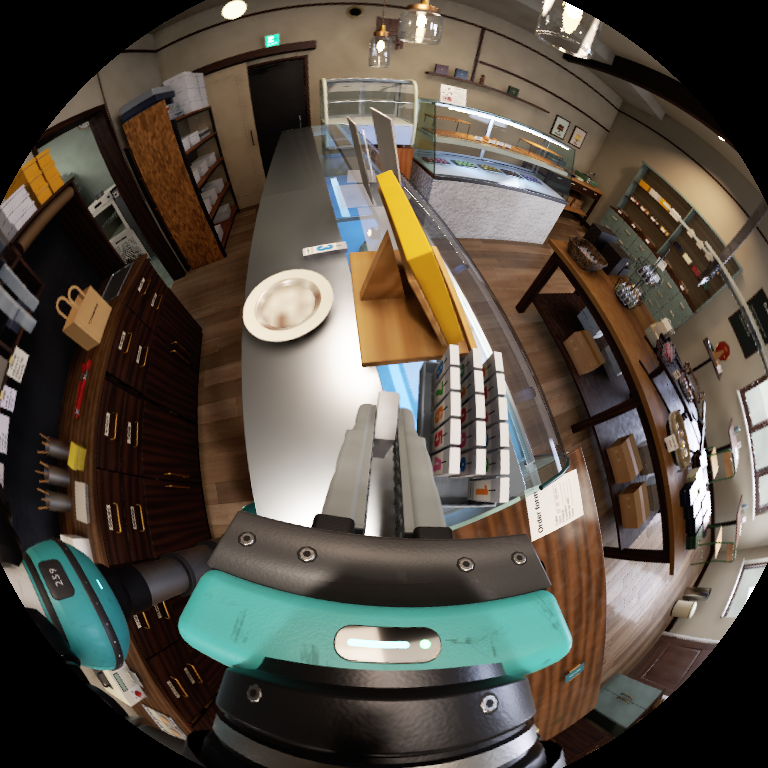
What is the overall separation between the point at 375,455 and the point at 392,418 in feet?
0.257

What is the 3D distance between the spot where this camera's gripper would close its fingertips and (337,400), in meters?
0.211

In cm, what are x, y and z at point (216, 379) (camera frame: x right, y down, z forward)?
(-123.1, -3.3, 159.7)

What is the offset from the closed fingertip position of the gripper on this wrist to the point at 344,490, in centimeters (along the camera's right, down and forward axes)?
(-1.4, 1.5, -8.3)

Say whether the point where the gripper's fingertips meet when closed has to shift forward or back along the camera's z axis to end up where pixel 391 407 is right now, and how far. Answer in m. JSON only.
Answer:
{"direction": "back", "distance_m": 0.027}

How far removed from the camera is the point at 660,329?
994mm

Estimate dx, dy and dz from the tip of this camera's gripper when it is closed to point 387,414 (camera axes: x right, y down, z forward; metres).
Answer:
(0.001, -0.005, -0.028)

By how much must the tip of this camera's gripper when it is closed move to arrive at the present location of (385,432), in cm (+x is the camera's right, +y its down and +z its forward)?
(0.0, 0.4, -3.2)

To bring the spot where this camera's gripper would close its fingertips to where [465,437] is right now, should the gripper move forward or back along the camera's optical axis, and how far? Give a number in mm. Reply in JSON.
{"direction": "forward", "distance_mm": 122}

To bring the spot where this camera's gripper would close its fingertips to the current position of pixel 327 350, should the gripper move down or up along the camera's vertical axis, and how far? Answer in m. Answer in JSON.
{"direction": "up", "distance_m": 0.075}

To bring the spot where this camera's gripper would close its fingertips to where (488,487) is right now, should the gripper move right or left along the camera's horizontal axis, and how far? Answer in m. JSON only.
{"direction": "right", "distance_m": 0.121}

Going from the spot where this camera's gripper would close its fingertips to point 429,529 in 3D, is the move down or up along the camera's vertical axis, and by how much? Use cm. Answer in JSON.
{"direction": "down", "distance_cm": 2.2}

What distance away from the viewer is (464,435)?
0.961ft

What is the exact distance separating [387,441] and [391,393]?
27 millimetres

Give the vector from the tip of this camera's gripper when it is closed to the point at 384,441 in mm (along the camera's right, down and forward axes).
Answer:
(0, 9, -30)

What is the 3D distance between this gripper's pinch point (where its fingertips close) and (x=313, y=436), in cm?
20.9

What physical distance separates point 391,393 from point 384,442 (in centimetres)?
2.8

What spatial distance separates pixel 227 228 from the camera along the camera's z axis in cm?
215.3

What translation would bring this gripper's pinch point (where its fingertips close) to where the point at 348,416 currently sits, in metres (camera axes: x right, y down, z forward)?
(-0.051, 0.024, 0.191)

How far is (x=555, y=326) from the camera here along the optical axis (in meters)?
1.726
